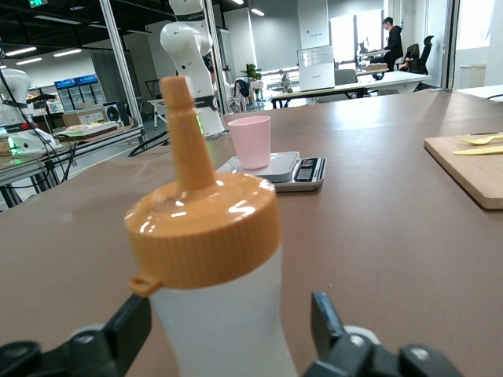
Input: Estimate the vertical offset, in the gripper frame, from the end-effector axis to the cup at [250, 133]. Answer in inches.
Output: up by 4in
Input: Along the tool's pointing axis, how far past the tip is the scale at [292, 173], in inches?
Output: 15in
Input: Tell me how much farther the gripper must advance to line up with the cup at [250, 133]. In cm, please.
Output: 37cm
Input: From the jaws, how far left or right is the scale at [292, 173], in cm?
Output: right by 8cm
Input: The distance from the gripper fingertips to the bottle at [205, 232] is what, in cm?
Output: 9cm
